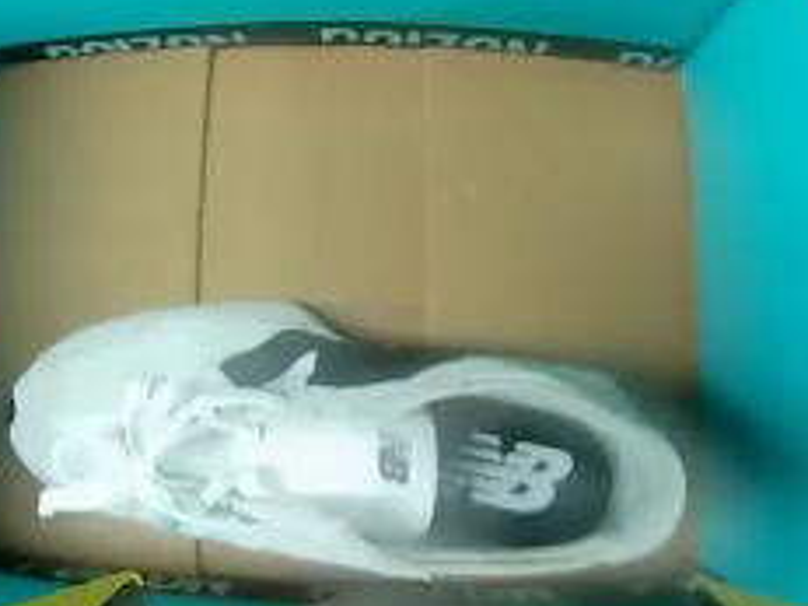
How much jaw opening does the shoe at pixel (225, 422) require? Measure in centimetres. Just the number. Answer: 8.6
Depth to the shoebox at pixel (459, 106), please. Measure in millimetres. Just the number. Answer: 362
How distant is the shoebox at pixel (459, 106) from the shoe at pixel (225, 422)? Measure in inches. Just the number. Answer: 7.8
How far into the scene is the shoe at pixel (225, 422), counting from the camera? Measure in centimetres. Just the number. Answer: 25.9
